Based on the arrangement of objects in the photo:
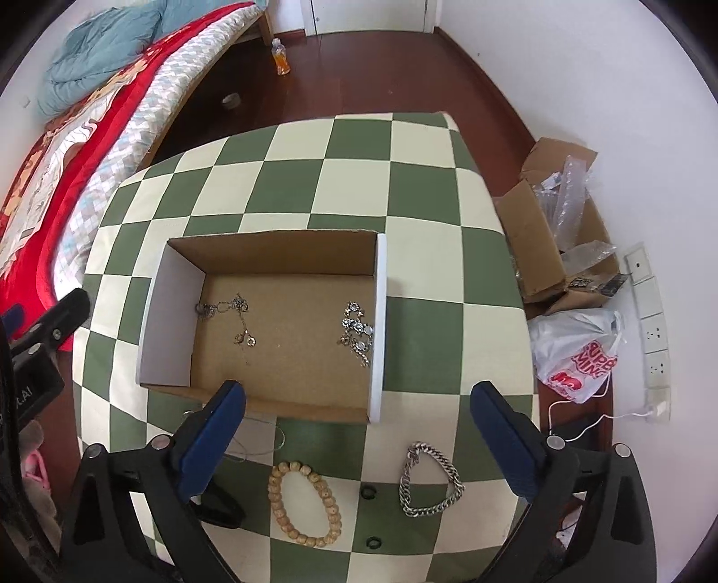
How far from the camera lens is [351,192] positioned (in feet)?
0.853

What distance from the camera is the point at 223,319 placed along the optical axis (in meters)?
0.228

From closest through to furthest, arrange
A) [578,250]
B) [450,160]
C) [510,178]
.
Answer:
[450,160] < [578,250] < [510,178]

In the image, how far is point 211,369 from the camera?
217 millimetres

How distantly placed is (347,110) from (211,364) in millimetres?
1055

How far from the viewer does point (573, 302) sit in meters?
0.488

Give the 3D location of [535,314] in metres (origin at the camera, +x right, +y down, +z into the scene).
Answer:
(0.470, 0.025, 0.623)

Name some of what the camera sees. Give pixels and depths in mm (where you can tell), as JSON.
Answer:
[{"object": "cardboard box", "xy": [269, 237], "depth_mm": 179}, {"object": "silver curb-chain bracelet", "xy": [430, 480]}]

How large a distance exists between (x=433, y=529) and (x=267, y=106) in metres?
1.374

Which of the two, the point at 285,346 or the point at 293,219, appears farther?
the point at 293,219

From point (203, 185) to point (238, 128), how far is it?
0.903 metres

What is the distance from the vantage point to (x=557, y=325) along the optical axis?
518 mm

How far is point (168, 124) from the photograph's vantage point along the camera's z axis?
1.504ft

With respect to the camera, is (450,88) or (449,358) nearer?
(449,358)

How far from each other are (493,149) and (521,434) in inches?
42.52

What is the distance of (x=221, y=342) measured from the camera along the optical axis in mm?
223

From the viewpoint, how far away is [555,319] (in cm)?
52.9

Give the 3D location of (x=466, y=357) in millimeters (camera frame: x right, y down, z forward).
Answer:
(90, 43, 213)
